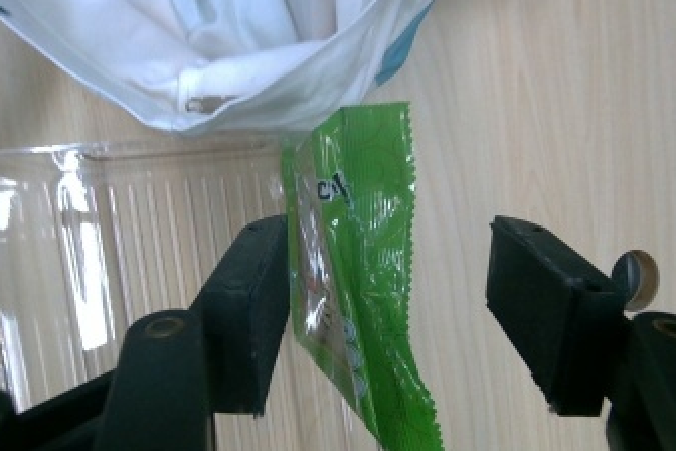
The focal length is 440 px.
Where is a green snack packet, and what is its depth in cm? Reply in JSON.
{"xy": [351, 166], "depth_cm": 13.8}
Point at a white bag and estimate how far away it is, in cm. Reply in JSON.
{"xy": [196, 55], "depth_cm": 20.4}
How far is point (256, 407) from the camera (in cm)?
7.5
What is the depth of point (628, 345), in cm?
6.7
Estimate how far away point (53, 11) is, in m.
0.196
